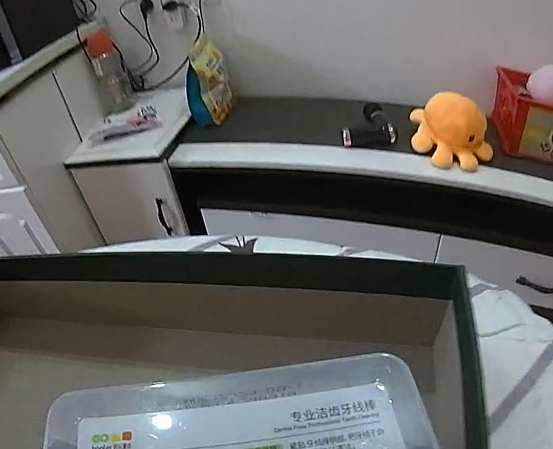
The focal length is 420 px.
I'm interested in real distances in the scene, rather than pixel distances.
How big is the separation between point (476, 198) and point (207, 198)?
636 millimetres

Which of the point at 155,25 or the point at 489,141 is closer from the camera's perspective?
the point at 489,141

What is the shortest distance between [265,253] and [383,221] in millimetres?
800

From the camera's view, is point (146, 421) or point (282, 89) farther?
point (282, 89)

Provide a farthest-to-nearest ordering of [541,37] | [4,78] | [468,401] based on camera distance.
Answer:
[541,37], [4,78], [468,401]

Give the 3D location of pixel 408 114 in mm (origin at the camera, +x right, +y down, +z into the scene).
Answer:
(345, -303, 1054)

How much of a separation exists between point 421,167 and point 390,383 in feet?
2.769

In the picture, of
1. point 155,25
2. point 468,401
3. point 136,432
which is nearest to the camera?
point 136,432

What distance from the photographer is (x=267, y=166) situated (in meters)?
0.918

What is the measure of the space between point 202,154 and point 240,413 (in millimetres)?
940

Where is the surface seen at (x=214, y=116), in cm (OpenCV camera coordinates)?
(-15.8, -29.3, 108.9)

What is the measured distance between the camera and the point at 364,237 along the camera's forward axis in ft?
3.215

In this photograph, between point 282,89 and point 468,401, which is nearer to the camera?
point 468,401

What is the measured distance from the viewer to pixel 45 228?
98.1 cm

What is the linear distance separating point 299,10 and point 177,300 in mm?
1046

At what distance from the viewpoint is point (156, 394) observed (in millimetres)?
86

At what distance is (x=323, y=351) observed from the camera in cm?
19.3

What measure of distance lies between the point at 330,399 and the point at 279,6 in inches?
44.83

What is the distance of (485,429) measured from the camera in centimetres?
10.8

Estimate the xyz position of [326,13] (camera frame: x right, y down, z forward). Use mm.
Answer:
(139, -571, 1019)

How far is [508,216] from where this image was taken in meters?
0.849

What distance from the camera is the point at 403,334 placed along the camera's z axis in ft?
0.606

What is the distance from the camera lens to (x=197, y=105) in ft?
3.503
